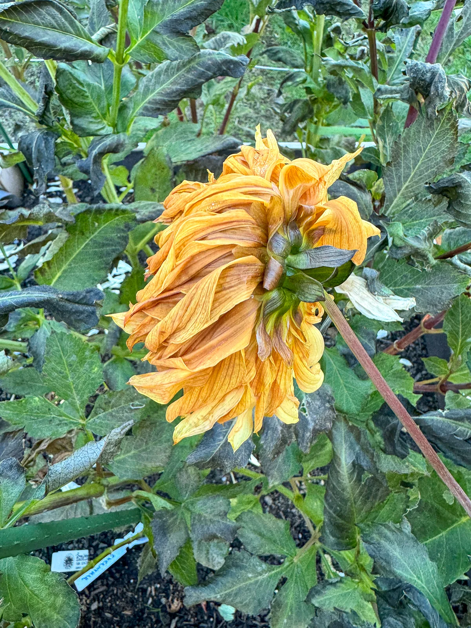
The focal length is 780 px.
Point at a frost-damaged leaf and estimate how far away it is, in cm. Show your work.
Pixel: (350, 487)
Edge pixels: (345, 549), (353, 426)
Apparent span = sqrt((353 - 345)^2 + (549 - 426)^2) = 123 px
True span ≈ 7.2 cm
Depth = focal length * true span / apparent span = 780 * 7.2 / 123 = 45.7 cm
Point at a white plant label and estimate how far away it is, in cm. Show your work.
Pixel: (110, 559)
Edge pixels: (77, 588), (143, 528)
Apparent span = sqrt((143 - 77)^2 + (588 - 528)^2) = 89 px
True span ≈ 6.8 cm
Depth = focal length * true span / apparent span = 780 * 6.8 / 89 = 59.6 cm
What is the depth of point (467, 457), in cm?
47.9
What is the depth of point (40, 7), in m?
0.44
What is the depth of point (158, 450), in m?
0.48
